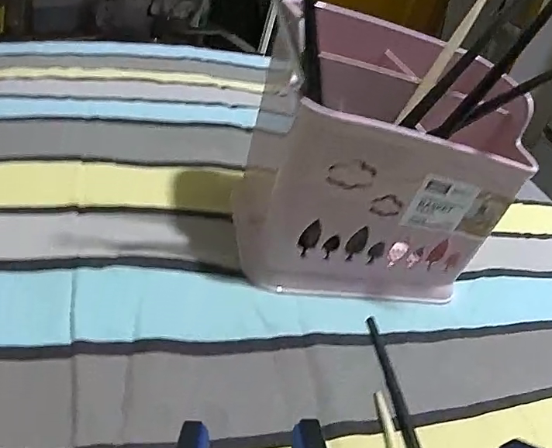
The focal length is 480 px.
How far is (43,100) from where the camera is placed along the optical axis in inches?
14.23

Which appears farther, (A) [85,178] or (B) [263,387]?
(A) [85,178]

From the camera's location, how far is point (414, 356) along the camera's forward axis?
0.836ft

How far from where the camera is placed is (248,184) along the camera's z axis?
0.972ft

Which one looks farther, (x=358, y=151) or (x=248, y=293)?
(x=248, y=293)

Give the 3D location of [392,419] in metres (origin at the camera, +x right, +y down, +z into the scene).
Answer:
(0.060, 0.096, 0.219)

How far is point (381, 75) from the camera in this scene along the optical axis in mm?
243

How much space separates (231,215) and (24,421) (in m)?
0.179

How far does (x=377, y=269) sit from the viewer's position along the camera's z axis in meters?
0.275

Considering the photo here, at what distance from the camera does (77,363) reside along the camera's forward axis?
19.3 centimetres

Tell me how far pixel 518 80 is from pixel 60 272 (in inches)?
128.37

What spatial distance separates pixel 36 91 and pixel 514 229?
446 millimetres

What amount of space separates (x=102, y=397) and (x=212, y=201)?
6.17 inches

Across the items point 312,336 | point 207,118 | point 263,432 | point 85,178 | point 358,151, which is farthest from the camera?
point 207,118

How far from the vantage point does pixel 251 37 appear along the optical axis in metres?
1.589

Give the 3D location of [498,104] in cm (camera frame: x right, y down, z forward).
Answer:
(11.3, -6.5, 22.2)

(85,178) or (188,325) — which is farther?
(85,178)

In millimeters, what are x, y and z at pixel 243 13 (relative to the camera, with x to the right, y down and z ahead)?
(-107, -769, 1610)

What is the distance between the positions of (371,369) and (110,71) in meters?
0.381

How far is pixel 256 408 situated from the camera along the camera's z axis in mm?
203

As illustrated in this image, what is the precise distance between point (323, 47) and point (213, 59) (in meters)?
0.312

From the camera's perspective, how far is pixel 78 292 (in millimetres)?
223

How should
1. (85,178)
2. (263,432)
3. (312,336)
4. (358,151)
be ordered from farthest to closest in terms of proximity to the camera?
(85,178) → (312,336) → (358,151) → (263,432)
